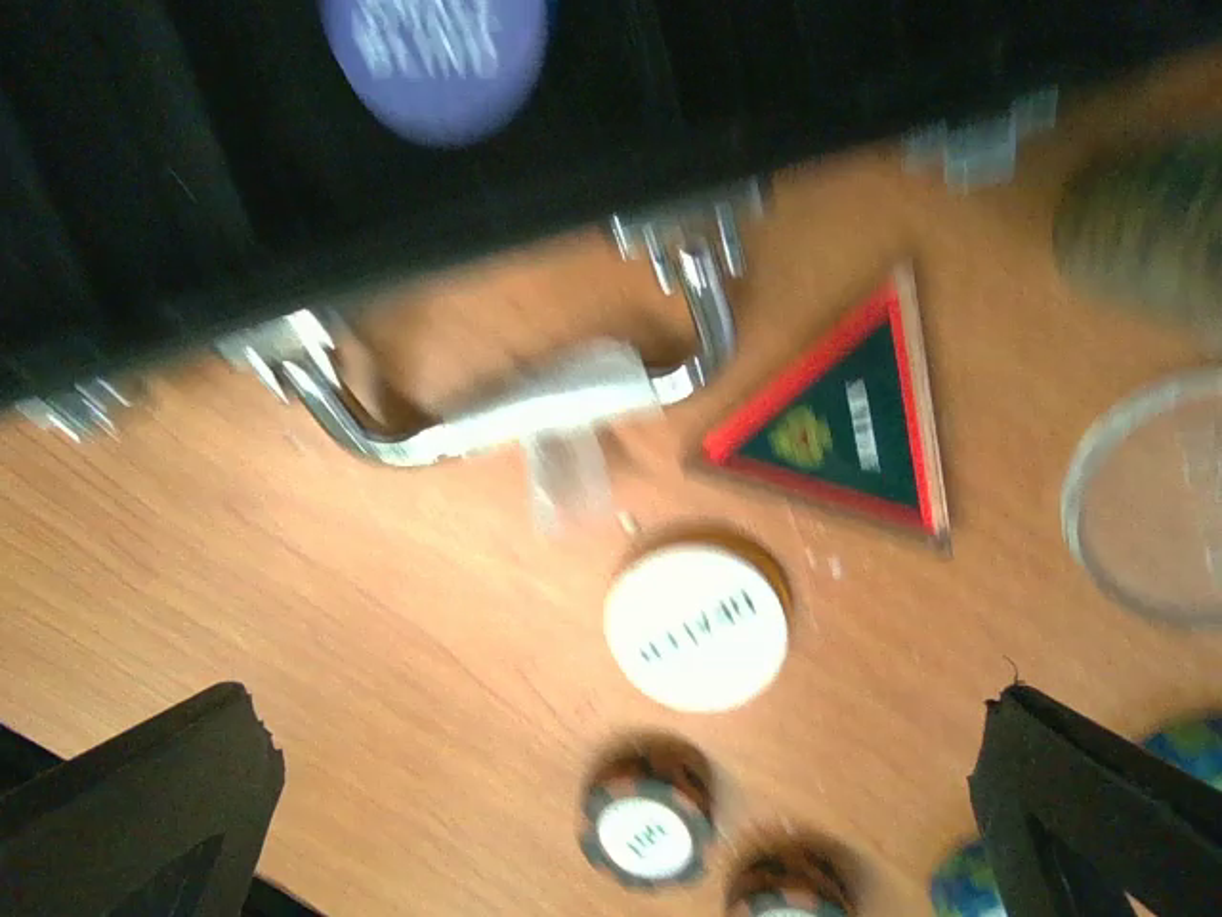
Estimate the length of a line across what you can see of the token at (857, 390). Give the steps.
Actual size ~ 5.5 cm
Edge pixels: (821, 498), (895, 279)
Size in the image = sqrt((895 - 821)**2 + (498 - 279)**2) = 231 px
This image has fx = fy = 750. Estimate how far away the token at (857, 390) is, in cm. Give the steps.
Distance = focal length * actual size / size in the image = 750 * 5.5 / 231 = 17.9 cm
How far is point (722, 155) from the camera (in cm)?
13.6
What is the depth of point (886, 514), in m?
0.186
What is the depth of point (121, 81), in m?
0.173
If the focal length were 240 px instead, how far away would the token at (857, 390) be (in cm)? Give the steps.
Distance = focal length * actual size / size in the image = 240 * 5.5 / 231 = 5.7 cm
